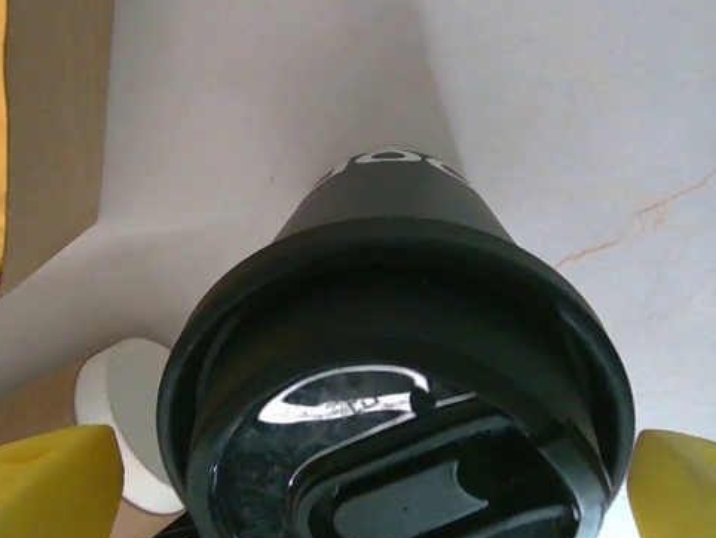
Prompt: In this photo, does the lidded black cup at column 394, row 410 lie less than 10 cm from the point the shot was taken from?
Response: yes

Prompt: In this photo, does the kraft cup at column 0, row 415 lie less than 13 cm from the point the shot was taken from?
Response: no

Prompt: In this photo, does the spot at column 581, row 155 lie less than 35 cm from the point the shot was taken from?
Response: yes

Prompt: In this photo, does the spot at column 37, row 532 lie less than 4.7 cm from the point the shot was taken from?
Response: no

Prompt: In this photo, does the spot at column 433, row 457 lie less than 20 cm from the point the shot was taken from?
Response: yes

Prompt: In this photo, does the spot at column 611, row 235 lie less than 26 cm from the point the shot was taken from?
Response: yes

